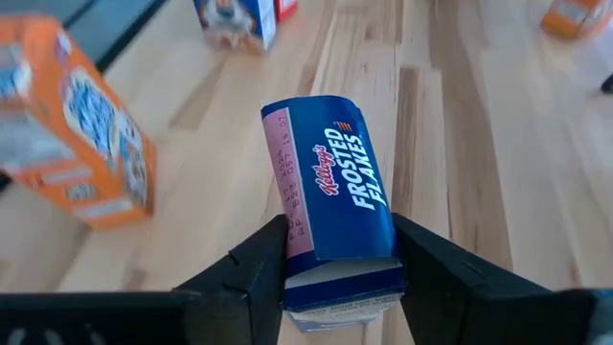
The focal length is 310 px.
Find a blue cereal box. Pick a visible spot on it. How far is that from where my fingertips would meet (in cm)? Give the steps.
Where the fingertips would meet: pixel (342, 226), depth ≈ 10.9 cm
Blue cereal box: pixel (346, 283), depth ≈ 8.7 cm
Ahead = object depth - fingertip depth = 8.7 - 10.9 = -2.2 cm
Right of the fingertips ≈ -0.1 cm
Down from the fingertips ≈ 1.2 cm
Straight-line distance = √(ahead² + right² + down²) = √((-2.2)² + (-0.1)² + 1.2²) = 2.5 cm
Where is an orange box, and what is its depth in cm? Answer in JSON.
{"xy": [78, 151], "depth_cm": 17.3}
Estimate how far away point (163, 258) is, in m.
0.225
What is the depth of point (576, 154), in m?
0.272
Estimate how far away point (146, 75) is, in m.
0.338
